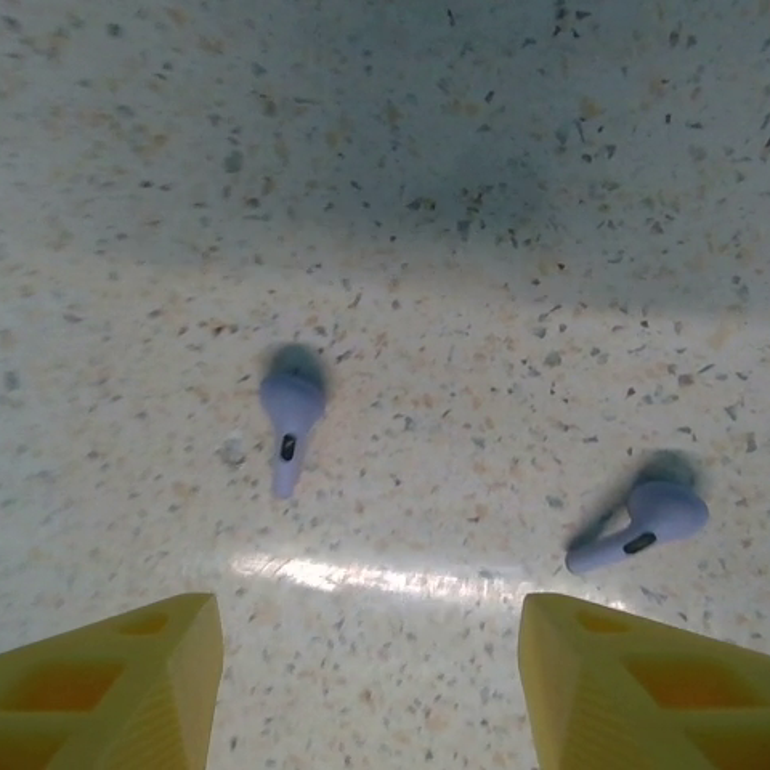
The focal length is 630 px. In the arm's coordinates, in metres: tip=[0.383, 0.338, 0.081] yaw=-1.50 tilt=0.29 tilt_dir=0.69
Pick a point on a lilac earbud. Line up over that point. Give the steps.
Lilac earbud: at (666, 509)
Spot straight below the gripper: (412, 472)
Gap right in the picture ≈ 0.057 m
Gap up in the picture ≈ -0.002 m
Picture right, in the arm's axes = (cos(yaw), sin(yaw)) = (cos(-1.50), sin(-1.50)) = (0.071, -0.997)
Picture up, in the arm's axes = (-sin(yaw), cos(yaw)) = (0.997, 0.071)
Move = gap right · picture right + gap up · picture up = 0.057 · (0.071, -0.997) + (-0.002) · (0.997, 0.071) = (0.002, -0.057) m
New position = tip + move = (0.383, 0.338) + (0.002, -0.057) = (0.385, 0.281) m
Length of the move = √(0.002² + (-0.057)²) = 0.057 m
Lined up before moving (within 0.02 m)? 0.057 ≥ 0.02, so no
